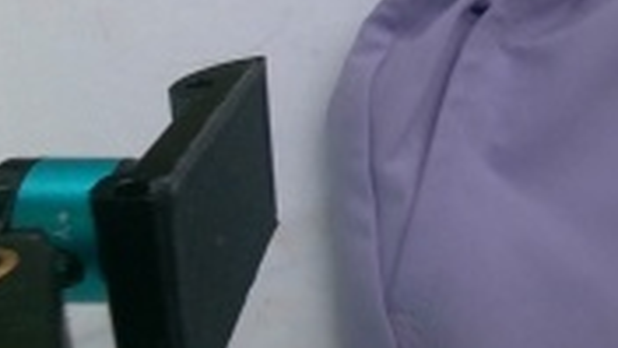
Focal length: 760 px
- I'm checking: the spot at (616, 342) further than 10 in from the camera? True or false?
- false
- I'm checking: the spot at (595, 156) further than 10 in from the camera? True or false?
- false
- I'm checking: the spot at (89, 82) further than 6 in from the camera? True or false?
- true
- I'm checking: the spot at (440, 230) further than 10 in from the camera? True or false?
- false
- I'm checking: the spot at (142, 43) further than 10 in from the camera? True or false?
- false
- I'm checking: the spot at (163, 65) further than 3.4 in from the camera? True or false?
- true
